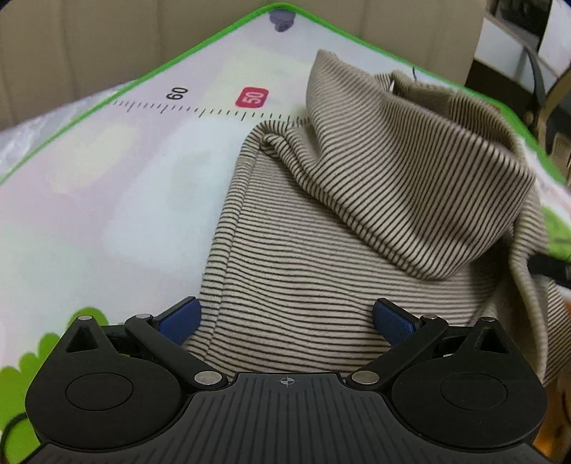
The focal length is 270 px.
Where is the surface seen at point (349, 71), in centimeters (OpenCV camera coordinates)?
(5.5, -14.7, 19.9)

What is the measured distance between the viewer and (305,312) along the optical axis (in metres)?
0.149

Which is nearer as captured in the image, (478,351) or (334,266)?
(478,351)

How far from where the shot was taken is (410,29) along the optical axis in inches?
15.08

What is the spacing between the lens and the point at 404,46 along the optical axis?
41.4cm

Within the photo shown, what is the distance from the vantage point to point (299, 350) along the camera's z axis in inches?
5.29

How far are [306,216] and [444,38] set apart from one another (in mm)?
590

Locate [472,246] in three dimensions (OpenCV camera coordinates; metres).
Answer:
(0.124, 0.006, 0.147)

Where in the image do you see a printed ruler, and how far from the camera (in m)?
(198, 111), 0.274 m

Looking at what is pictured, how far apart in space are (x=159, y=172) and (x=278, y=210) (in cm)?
11.3

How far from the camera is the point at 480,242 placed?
143mm

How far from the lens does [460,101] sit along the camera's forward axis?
0.170 metres

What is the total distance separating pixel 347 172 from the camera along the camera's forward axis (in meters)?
0.176

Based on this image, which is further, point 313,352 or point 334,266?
point 334,266

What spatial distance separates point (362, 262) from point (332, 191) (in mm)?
52

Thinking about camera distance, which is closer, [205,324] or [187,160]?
[205,324]

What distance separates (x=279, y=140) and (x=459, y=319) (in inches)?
7.69

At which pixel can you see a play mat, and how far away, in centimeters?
(106,199), 18.6 centimeters

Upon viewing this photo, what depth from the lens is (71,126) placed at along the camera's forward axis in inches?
9.42
